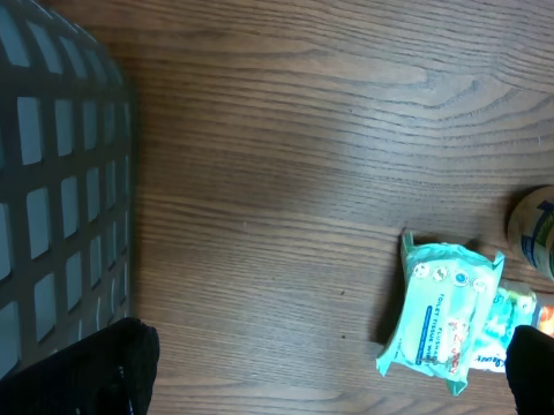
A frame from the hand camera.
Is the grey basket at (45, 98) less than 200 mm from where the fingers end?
Yes
